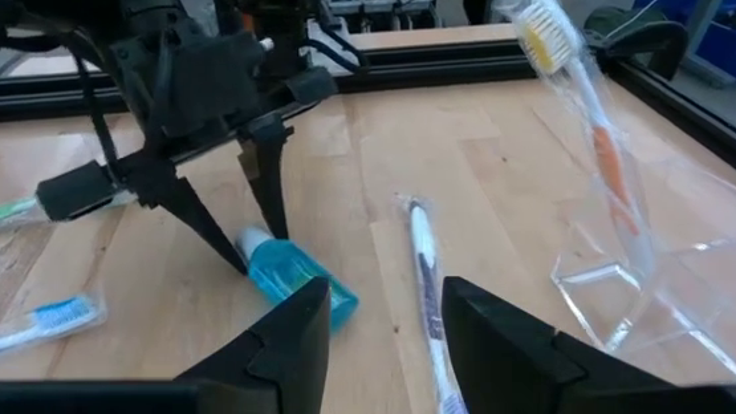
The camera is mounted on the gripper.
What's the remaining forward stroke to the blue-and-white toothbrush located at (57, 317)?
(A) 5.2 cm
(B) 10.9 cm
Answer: B
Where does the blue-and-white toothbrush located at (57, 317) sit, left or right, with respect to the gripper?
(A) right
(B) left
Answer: B
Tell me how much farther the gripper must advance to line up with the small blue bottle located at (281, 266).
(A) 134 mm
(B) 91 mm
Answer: A
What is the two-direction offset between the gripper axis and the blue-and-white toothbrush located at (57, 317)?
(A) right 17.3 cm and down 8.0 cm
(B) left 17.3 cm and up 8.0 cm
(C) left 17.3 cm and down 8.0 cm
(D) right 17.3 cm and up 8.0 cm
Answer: C
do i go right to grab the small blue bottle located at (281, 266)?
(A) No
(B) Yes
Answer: A
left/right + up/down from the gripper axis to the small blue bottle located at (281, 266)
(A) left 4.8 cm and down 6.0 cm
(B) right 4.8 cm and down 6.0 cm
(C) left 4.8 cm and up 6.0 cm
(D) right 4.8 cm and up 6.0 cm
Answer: A
